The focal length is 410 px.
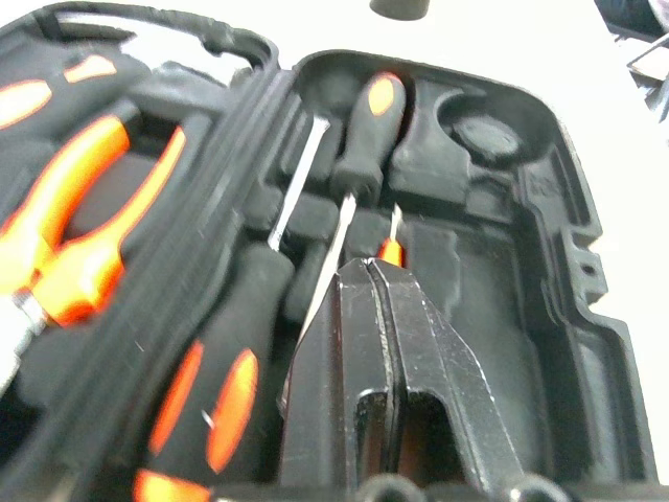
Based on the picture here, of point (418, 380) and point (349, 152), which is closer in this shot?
point (418, 380)

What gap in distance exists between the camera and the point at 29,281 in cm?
11.7

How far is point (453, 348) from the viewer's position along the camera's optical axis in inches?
2.58

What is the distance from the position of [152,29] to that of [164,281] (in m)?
0.162

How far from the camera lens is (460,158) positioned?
0.181 metres

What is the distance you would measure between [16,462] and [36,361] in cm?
2.5

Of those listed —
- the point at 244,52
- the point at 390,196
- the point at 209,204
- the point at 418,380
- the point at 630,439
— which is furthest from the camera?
the point at 244,52

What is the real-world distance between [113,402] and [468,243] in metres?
0.134

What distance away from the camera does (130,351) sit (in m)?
0.106

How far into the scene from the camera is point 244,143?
0.534 feet

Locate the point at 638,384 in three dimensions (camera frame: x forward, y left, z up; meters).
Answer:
(0.116, -0.086, -0.037)

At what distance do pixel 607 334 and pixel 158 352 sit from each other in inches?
5.28

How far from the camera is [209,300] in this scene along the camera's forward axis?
4.79 inches

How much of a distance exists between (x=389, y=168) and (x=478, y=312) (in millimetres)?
69

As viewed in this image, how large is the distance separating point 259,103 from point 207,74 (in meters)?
0.039

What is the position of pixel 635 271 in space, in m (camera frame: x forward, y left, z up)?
(0.175, -0.128, -0.008)

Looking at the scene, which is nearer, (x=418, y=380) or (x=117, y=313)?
(x=418, y=380)

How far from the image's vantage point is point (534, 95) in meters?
0.211

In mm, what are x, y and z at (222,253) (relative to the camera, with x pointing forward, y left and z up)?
(133, 36, 0)

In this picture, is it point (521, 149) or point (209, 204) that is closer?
point (209, 204)

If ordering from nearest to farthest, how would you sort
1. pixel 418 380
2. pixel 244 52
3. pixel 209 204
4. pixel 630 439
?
pixel 418 380 < pixel 630 439 < pixel 209 204 < pixel 244 52

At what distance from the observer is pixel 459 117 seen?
0.205 metres

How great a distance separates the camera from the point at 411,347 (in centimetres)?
6.4
